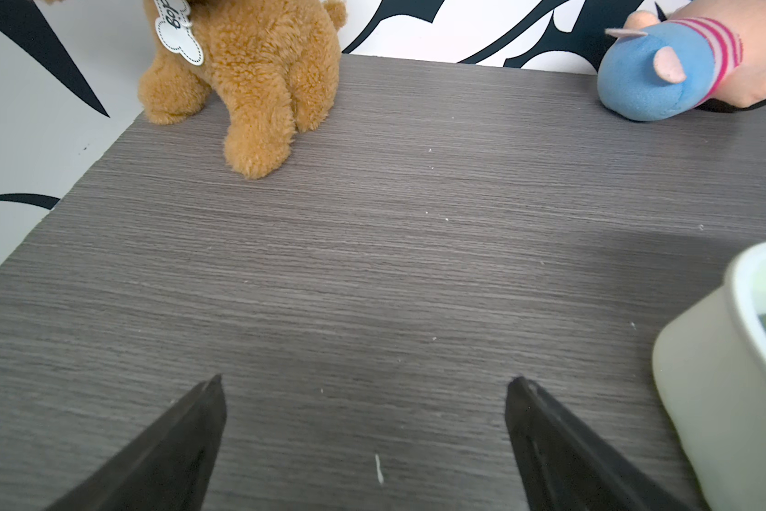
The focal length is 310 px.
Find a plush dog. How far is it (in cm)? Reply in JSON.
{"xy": [254, 57], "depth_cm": 21.3}
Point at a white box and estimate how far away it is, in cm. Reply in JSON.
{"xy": [710, 390], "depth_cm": 12.7}
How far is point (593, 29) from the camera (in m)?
0.353
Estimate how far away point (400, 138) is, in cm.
27.5
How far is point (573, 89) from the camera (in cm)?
34.4
